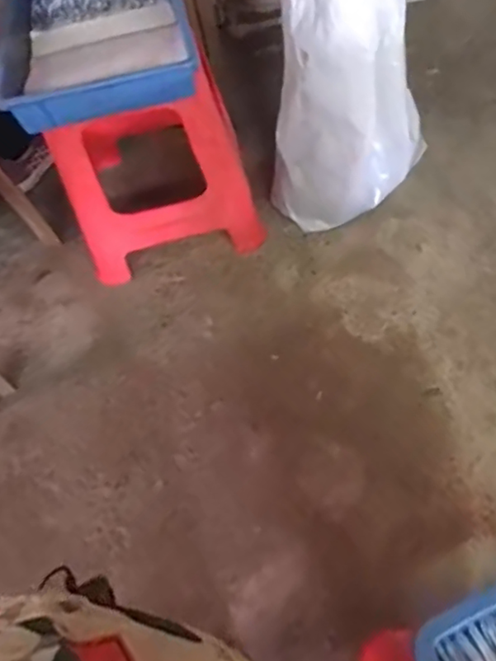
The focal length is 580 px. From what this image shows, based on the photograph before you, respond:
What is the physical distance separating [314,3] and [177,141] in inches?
27.41

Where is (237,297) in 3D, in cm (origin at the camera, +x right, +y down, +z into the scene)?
(-1.8, -7.9, 127.8)

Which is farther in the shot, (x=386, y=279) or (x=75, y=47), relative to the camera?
(x=386, y=279)

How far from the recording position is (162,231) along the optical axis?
1.27m

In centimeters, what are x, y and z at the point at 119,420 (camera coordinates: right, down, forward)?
(-23.1, 15.2, 120.8)

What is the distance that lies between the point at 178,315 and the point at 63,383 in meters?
0.25

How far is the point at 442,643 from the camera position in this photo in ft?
1.59

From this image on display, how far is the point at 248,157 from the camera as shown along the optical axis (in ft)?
5.07

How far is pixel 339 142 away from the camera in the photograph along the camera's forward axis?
3.852 feet

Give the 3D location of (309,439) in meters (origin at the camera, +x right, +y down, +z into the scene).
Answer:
(0.119, 0.186, 1.123)

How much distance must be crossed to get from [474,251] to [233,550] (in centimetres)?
77.1

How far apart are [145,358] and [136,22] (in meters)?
0.66

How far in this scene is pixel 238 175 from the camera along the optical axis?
46.77 inches

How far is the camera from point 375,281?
4.109 feet

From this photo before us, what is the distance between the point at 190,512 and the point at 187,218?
0.56 meters

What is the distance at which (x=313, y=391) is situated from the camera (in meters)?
1.17

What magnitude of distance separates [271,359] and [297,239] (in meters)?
0.29

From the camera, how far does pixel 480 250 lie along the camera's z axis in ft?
4.17

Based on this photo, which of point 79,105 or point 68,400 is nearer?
point 79,105

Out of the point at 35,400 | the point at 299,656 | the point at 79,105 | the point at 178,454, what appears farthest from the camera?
the point at 35,400

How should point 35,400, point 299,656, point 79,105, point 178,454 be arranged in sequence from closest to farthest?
1. point 79,105
2. point 299,656
3. point 178,454
4. point 35,400

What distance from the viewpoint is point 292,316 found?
4.081 ft

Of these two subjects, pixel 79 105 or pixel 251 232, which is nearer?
pixel 79 105
